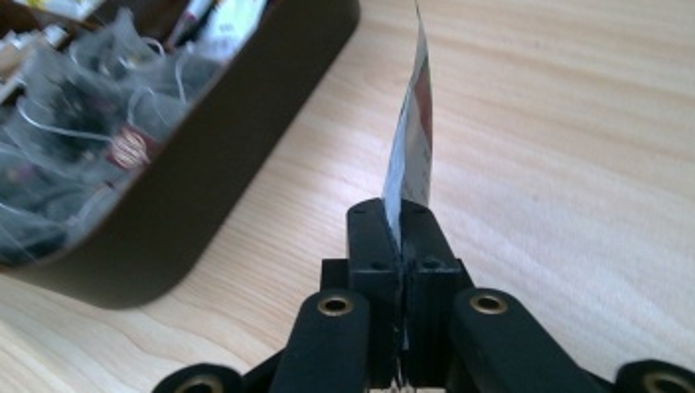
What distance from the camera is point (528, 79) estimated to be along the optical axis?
9.14 inches

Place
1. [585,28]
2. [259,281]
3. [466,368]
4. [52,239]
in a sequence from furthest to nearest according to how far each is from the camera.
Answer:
[585,28] → [259,281] → [52,239] → [466,368]

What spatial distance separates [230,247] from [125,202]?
0.206 feet

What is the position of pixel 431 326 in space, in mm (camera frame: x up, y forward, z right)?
(-23, 76, 15)

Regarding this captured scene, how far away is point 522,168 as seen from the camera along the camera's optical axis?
0.208m

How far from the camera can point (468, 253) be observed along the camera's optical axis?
0.193 metres

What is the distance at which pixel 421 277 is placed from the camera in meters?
0.074

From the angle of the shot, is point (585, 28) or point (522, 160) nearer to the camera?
point (522, 160)

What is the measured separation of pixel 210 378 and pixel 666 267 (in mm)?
190

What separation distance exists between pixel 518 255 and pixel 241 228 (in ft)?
0.444

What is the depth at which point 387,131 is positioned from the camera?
234 mm

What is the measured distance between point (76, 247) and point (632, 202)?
232 millimetres

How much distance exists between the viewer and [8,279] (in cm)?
23.8

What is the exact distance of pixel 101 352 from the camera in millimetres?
206

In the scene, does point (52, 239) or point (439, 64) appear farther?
point (439, 64)

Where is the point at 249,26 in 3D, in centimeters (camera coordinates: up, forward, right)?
(8.9, 22.6, -5.1)

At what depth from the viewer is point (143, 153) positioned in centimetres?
18.9

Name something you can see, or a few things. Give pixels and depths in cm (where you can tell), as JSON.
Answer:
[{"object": "flat tea packet", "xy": [411, 129]}, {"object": "dark brown box", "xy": [220, 155], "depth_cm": 20.6}]
